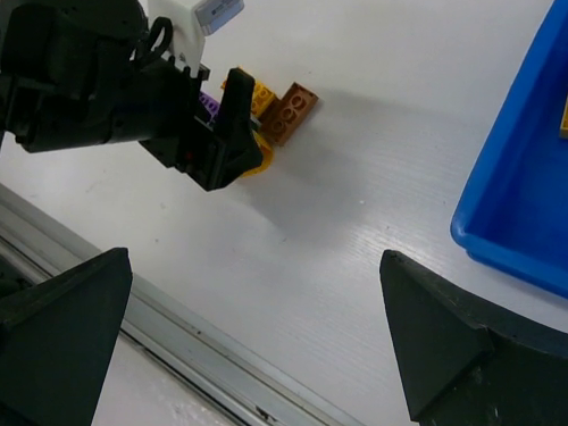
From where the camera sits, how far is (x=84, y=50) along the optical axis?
240mm

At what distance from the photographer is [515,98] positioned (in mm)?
295

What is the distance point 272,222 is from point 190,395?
0.19 m

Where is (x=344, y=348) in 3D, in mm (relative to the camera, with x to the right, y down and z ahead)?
(52, 116, 388)

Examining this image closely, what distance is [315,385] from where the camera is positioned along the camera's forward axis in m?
0.39

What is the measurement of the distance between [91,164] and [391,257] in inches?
21.04

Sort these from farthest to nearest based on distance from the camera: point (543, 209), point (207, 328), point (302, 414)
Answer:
point (207, 328) → point (302, 414) → point (543, 209)

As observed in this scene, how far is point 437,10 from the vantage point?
42.1 centimetres

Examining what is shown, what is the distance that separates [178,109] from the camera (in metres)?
0.34

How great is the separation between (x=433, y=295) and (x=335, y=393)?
1.020 feet

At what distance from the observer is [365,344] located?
1.251 feet

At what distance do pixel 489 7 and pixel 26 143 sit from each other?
0.40 meters

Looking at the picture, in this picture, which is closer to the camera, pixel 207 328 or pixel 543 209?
pixel 543 209

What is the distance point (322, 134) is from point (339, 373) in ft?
0.73

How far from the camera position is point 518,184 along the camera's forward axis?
0.36 m

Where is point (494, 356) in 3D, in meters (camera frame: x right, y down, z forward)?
(0.035, 0.024, 0.075)

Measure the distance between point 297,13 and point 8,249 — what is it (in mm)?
506

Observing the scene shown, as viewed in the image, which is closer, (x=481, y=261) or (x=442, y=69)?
(x=481, y=261)

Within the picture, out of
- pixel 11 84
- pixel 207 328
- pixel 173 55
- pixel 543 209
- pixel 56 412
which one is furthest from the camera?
pixel 207 328

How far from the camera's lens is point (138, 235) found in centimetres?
51.9

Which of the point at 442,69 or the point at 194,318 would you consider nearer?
the point at 442,69

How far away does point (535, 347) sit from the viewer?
72 mm

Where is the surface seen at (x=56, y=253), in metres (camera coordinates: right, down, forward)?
(-0.301, 0.054, 0.578)
